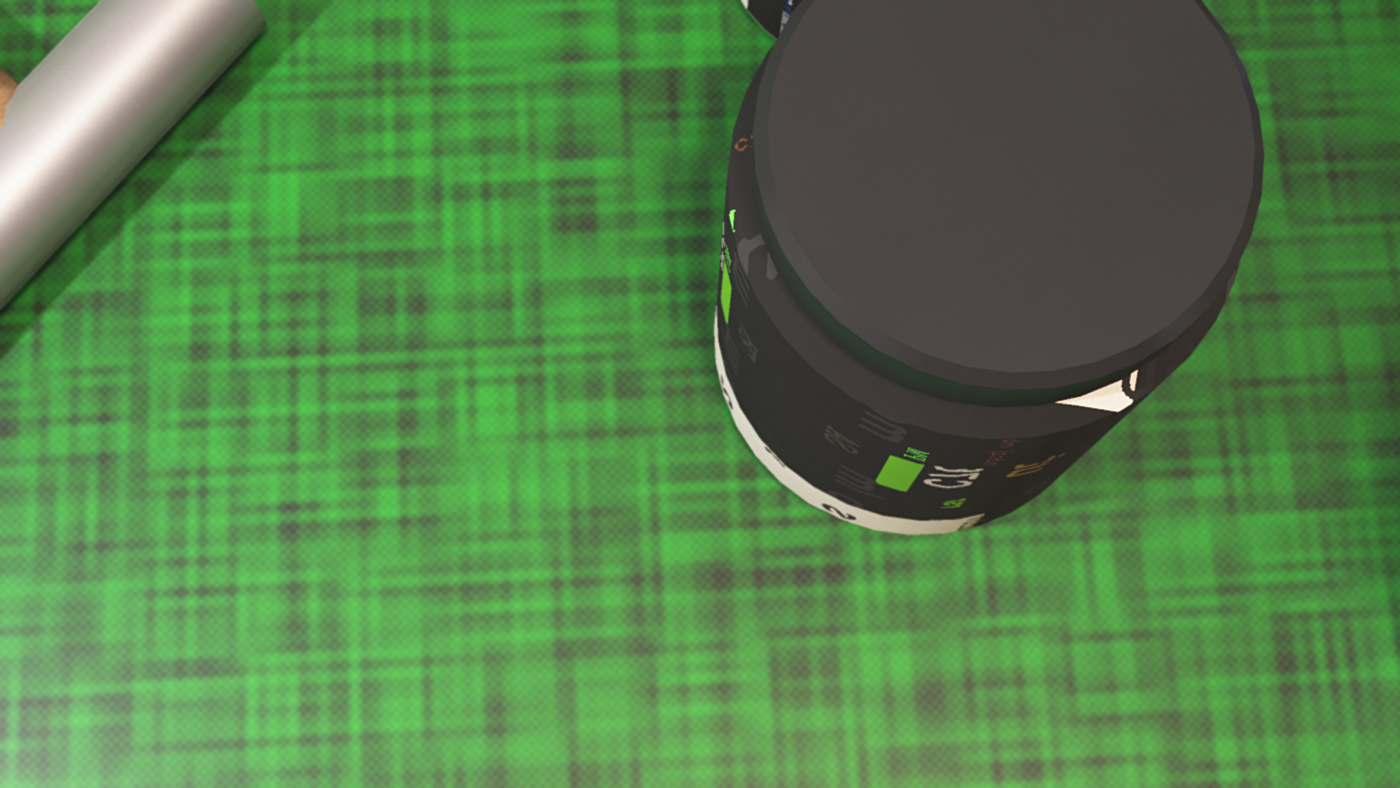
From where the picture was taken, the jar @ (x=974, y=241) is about 26 cm away.
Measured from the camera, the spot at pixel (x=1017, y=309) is 25 cm away.
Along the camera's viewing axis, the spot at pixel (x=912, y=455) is 29 cm out.
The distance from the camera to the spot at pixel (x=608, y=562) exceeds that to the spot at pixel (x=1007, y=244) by 10 cm.
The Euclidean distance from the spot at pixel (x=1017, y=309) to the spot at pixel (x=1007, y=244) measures 1 cm.
